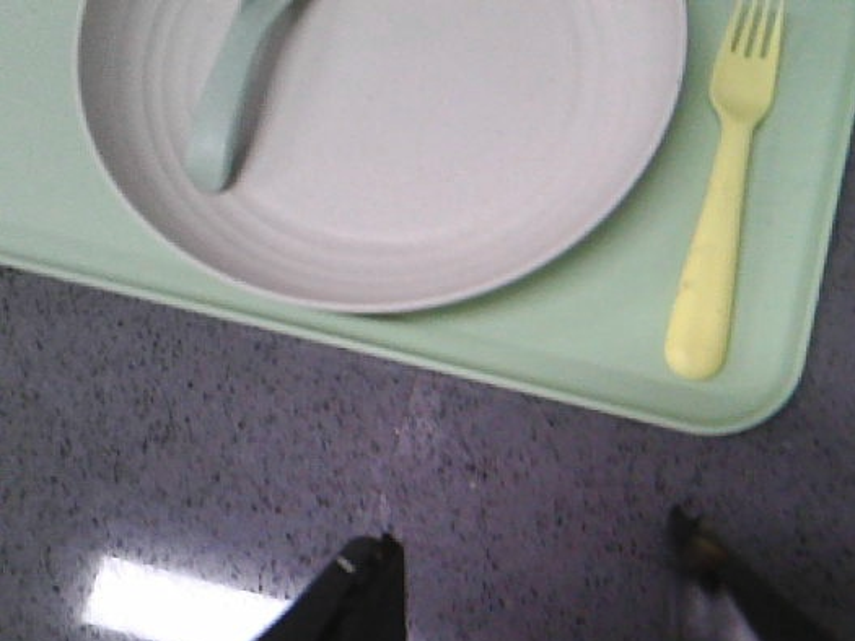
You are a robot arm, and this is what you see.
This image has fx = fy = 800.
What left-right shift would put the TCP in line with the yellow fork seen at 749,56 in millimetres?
right 89 millimetres

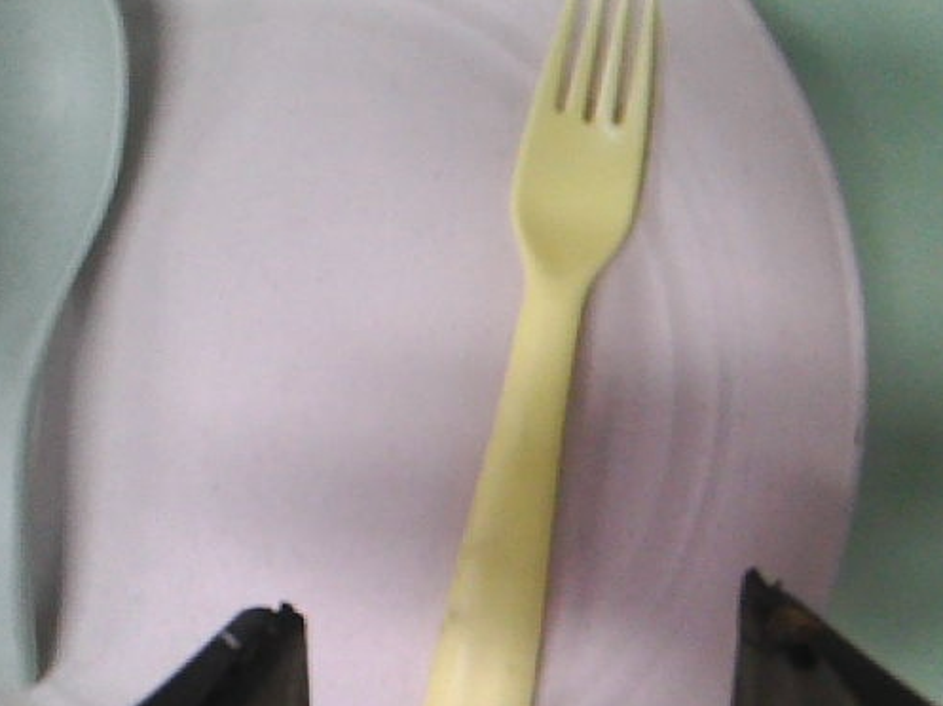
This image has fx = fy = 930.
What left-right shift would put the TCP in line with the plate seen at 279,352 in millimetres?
left 51 millimetres

